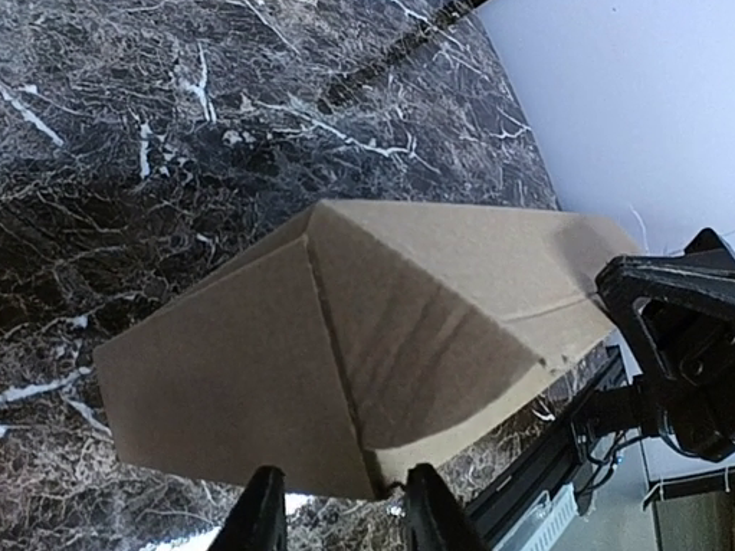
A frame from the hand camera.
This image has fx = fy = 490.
- viewer distance to the cardboard located at (x=373, y=337): 10.0 cm.
- alignment offset from the tool axis to the cardboard located at (x=373, y=337): 0.4 cm right / 2.5 cm up.
